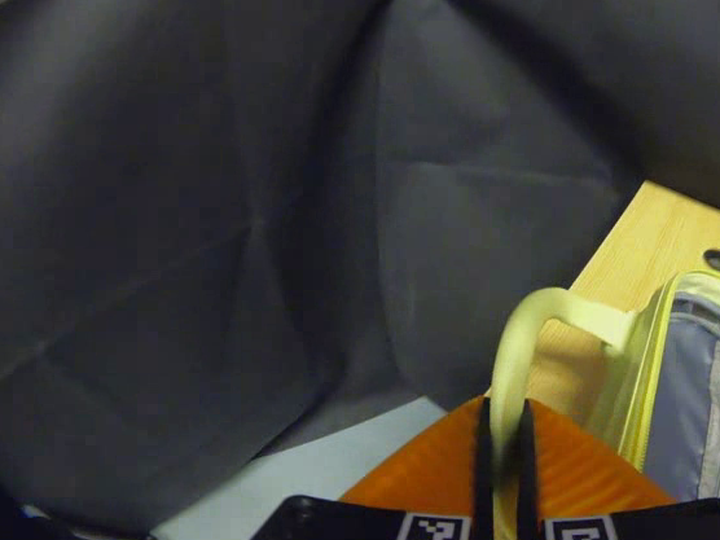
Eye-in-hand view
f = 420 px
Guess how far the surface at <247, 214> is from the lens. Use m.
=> 0.56 metres
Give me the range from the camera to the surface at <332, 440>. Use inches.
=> 39 inches
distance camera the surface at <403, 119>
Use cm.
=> 56 centimetres
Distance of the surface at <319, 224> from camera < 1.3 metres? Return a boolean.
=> True
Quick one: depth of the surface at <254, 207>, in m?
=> 0.56 metres
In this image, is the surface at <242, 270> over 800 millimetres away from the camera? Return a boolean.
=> False
